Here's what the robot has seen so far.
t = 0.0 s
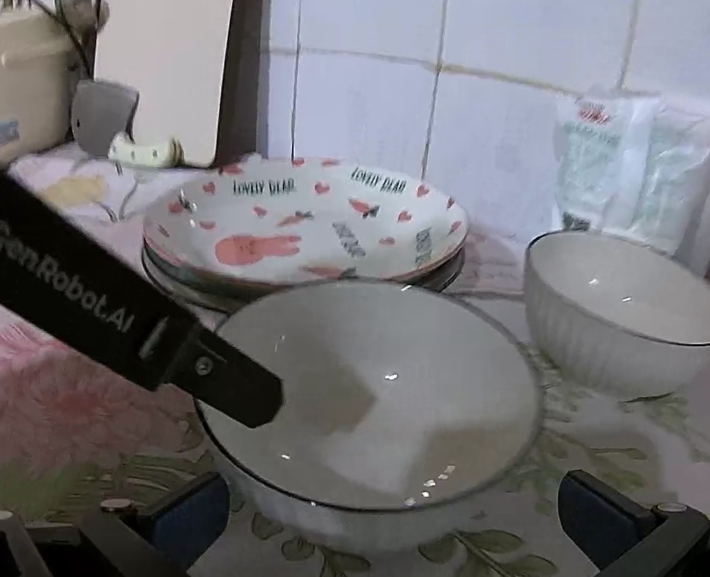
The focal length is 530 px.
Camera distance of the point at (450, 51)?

About 40.8 centimetres.

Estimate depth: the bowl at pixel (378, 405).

About 21.8 centimetres.

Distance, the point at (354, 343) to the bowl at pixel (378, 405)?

About 2.7 centimetres.

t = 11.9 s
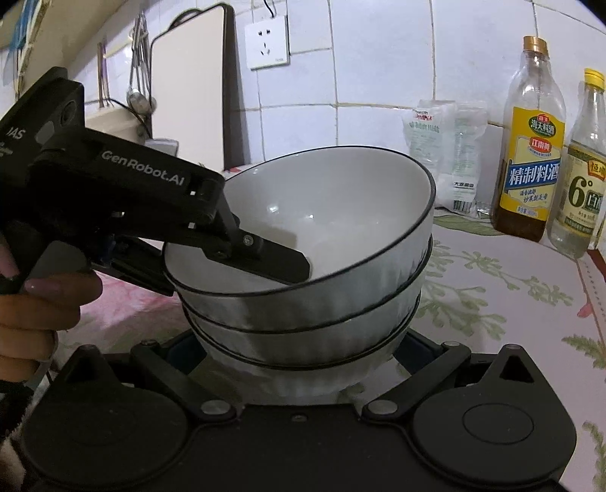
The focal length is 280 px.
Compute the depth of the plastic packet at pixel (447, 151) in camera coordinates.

About 30.0 centimetres.

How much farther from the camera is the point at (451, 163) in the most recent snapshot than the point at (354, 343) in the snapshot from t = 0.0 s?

8.0 centimetres.

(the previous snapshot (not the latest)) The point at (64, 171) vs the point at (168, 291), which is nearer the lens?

The point at (168, 291).

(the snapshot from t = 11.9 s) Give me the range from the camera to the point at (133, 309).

About 21.3 centimetres.

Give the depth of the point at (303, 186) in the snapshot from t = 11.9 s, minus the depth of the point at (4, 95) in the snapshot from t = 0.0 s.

-39.5 centimetres.

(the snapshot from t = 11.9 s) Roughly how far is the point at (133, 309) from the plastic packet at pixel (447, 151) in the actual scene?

About 38.5 centimetres.

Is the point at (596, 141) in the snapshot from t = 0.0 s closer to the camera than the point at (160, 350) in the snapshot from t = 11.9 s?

No.

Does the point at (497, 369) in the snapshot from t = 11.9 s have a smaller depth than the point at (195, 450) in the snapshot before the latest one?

Yes.

